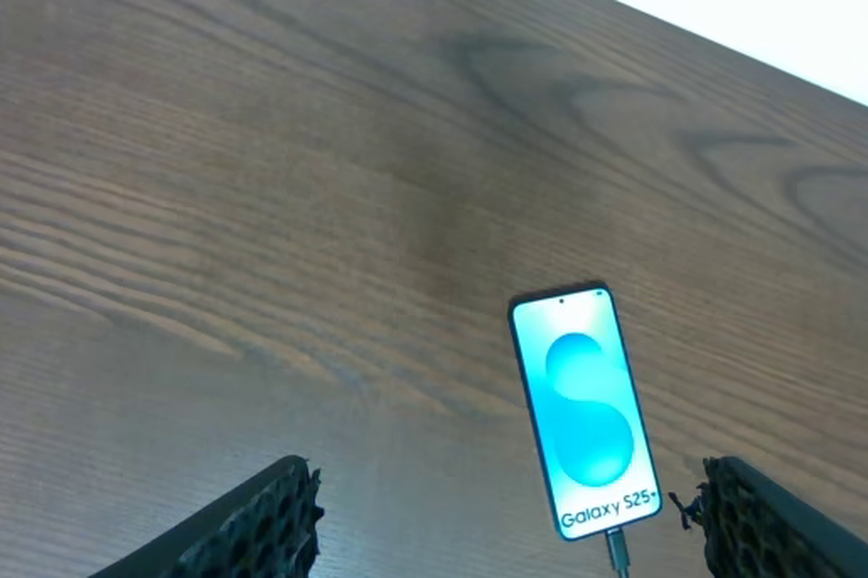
Is the phone at pixel (592, 438) further left than the gripper is? Yes or no?
=> no
I need the approach-axis distance from the fingertips to the phone at pixel (592, 438). No need to be exact.
=> 21 cm
